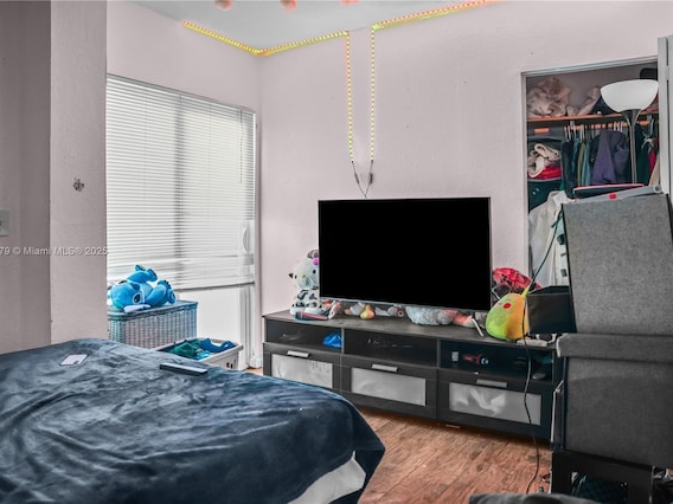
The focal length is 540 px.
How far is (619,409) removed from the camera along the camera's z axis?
5.37ft

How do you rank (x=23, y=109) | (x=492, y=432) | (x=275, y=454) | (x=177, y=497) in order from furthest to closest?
(x=492, y=432) → (x=23, y=109) → (x=275, y=454) → (x=177, y=497)

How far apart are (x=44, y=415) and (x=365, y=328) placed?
2.12m

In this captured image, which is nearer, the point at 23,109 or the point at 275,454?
the point at 275,454

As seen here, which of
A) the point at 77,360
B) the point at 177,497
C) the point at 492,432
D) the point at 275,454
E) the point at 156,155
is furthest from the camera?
the point at 156,155

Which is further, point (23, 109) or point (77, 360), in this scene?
point (23, 109)

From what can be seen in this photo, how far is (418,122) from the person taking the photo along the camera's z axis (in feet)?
12.1

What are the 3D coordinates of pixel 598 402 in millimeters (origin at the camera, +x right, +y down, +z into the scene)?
(814, 468, 1670)

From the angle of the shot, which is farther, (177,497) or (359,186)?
(359,186)

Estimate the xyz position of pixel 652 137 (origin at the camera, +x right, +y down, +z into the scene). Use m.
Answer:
(1.86, -0.67, 3.17)

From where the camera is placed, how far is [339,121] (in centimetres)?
401

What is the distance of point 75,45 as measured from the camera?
7.67 feet

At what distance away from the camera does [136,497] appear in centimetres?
103

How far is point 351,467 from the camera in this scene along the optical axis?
1.62m

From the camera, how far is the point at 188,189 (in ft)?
12.6

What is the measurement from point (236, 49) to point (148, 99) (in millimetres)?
959

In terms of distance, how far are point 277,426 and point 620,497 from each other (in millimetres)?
1239

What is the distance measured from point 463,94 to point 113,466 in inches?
122

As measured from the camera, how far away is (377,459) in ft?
5.58

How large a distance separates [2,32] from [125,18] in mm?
1191

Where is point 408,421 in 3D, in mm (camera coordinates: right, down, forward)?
(426, 1011, 3200)

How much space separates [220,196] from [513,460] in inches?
106

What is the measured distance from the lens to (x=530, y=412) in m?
2.82
